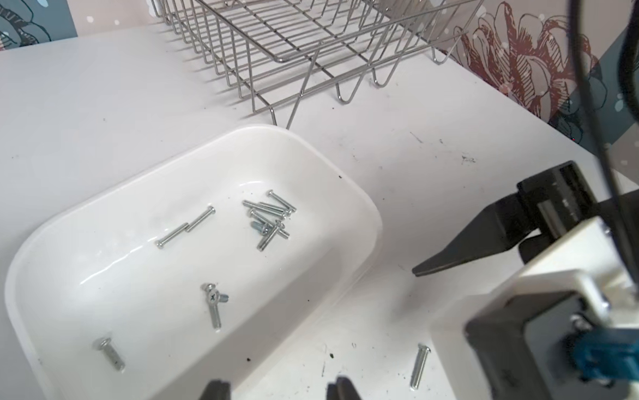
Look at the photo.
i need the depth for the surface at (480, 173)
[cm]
47.6 cm
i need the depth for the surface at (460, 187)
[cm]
45.2 cm
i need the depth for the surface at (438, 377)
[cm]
30.6 cm
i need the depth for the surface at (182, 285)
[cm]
29.3 cm
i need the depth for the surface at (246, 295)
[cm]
30.2 cm
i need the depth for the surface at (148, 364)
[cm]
25.3 cm
